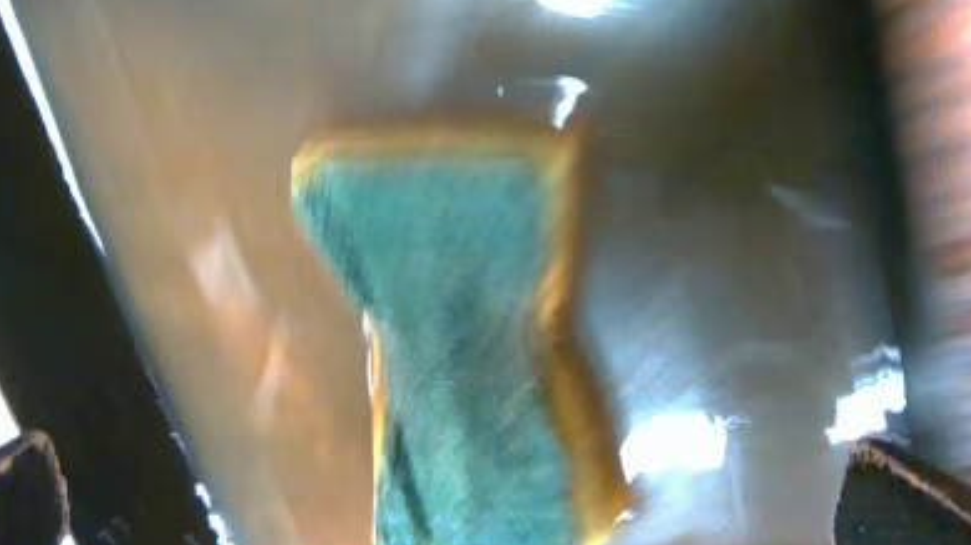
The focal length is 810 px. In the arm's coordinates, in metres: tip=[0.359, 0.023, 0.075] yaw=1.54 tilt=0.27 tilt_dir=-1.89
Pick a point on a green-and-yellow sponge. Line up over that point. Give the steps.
Green-and-yellow sponge: at (466, 362)
Spot straight below the gripper: (532, 264)
Offset right in the image ~ -0.011 m
Offset up in the image ~ -0.021 m
Image right, in the arm's axes = (cos(yaw), sin(yaw)) = (cos(1.54), sin(1.54)) = (0.031, 1.000)
Image up, in the arm's axes = (-sin(yaw), cos(yaw)) = (-1.000, 0.031)
Move = offset right * image right + offset up * image up = -0.011 * (0.031, 1.000) + (-0.021) * (-1.000, 0.031) = (0.021, -0.012) m
Goal = tip + move = (0.359, 0.023) + (0.021, -0.012) = (0.380, 0.011) m
Length of the move = sqrt(0.021**2 + (-0.012)**2) = 0.024 m
Lined up before moving (within 0.02 m)? 0.024 >= 0.02, so no
